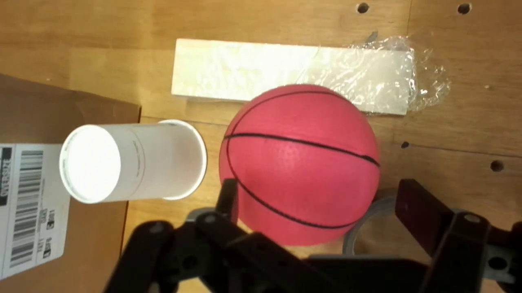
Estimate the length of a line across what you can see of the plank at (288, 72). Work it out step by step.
Physical size ≈ 21.2 cm
Edges: (173, 63), (410, 83)
Size in the image = sqrt((410 - 173)^2 + (83 - 63)^2) = 238 px
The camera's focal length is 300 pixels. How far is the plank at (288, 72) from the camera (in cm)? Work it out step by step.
Distance from the camera = focal length * physical size / size in the image = 300 * 21.2 / 238 = 26.7 cm
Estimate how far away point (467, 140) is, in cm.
24.7
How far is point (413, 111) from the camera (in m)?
0.259
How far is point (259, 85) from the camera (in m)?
0.273
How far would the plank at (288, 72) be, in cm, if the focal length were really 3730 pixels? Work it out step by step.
Distance from the camera = focal length * physical size / size in the image = 3730 * 21.2 / 238 = 332.3 cm
